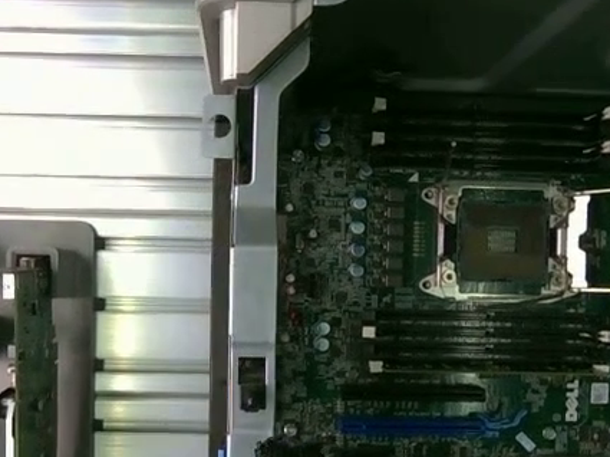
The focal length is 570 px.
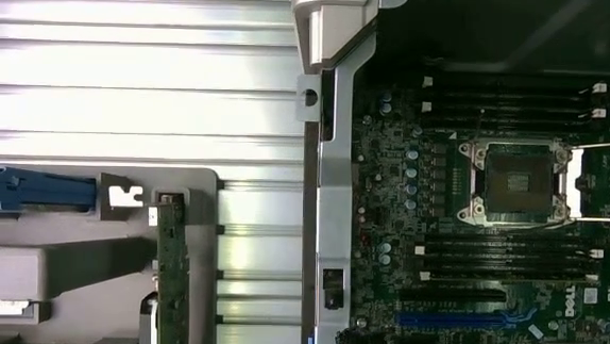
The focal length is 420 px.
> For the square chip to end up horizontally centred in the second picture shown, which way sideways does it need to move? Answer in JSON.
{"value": "left"}
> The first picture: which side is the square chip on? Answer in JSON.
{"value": "right"}
